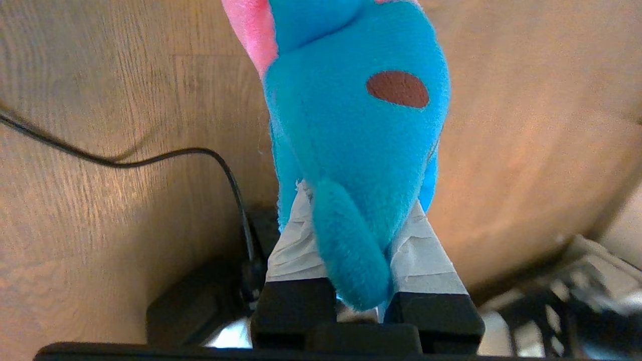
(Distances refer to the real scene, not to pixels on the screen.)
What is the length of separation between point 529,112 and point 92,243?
1237mm

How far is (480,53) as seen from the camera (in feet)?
2.685

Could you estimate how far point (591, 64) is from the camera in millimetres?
1153

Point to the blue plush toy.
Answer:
(350,125)

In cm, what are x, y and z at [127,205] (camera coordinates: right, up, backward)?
(-30.6, -3.2, -50.9)

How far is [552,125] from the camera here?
1.187m

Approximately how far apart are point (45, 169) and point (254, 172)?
30.2 centimetres

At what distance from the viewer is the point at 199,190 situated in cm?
56.7

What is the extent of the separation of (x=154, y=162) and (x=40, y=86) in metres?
0.162

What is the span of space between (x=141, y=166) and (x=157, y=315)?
30.6cm

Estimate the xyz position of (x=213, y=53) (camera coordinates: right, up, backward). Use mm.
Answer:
(-159, 193, -477)

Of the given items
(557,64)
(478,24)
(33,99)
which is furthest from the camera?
(557,64)

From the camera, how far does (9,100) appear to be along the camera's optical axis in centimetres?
37.8

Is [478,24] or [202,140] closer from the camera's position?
[202,140]

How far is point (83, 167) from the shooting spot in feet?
1.482

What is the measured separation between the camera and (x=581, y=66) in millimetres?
1121

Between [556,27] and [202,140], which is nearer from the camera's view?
[202,140]

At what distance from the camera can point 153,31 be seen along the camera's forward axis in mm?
423
